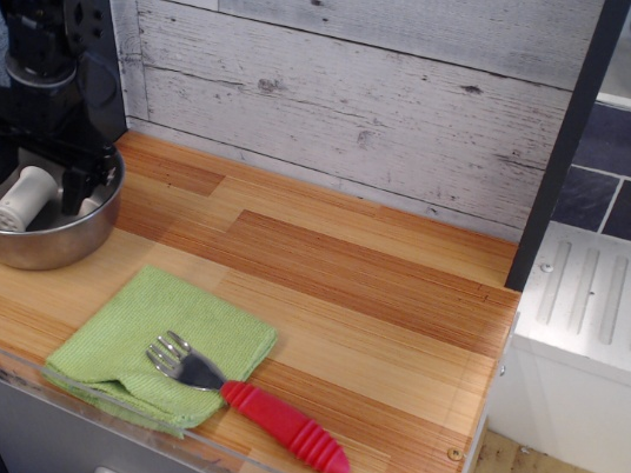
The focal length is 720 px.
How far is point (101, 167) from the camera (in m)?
0.460
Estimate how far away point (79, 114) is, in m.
0.461
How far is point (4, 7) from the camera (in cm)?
38.7
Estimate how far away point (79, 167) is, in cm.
45.5
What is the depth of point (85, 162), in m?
0.457
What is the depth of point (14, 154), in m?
0.503
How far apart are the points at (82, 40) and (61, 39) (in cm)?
1.3
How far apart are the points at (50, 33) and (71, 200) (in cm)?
12.4
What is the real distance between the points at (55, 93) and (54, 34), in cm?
4.3
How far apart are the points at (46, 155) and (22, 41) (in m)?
0.089
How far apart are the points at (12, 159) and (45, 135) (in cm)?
7.2
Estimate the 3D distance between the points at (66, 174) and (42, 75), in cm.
7.1
